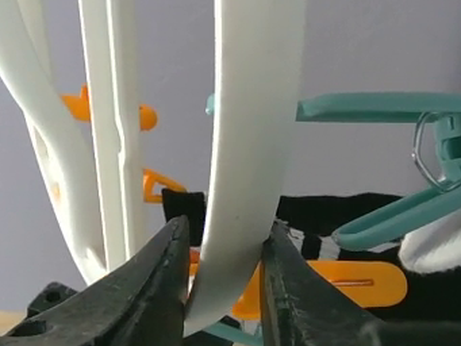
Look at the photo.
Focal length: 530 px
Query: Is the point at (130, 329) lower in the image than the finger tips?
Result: yes
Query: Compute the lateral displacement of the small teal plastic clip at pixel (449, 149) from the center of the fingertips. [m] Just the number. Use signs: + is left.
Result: -0.063
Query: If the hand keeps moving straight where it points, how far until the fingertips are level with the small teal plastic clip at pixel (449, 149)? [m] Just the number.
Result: 0.019
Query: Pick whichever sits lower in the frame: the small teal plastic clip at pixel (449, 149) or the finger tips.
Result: the finger tips
